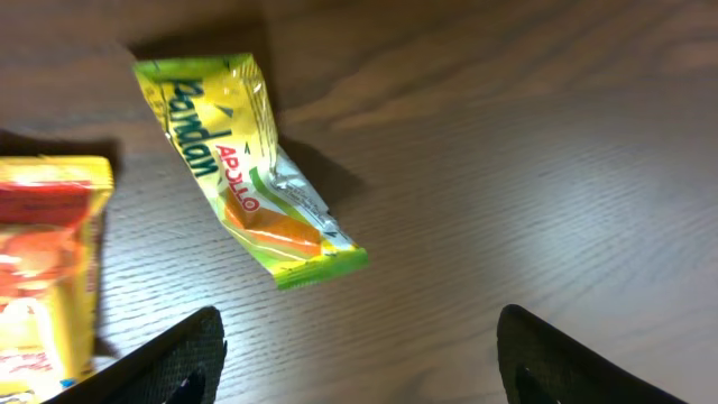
you're the gripper. is the packet located at <205, 91> less than 8.9 inches from your fingertips? Reply YES or NO.
Answer:
YES.
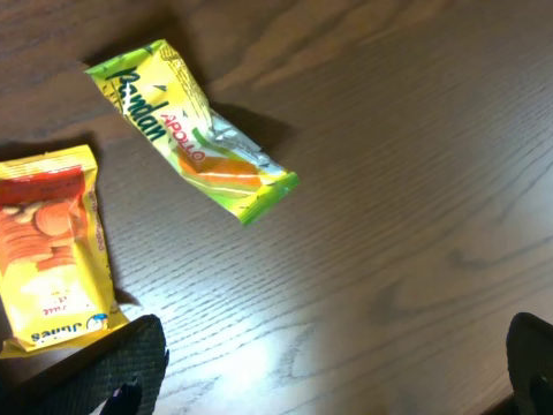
you're the gripper. is the packet located at <30, 194> less than 4.2 inches from your fingertips? Reply YES or NO.
Answer:
NO.
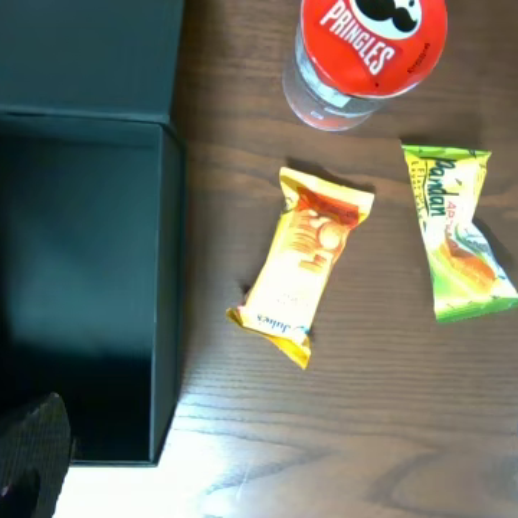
you're the gripper. is the container located at <370, 42> less than 10 inches from your fingertips? Reply YES or NO.
Answer:
YES.
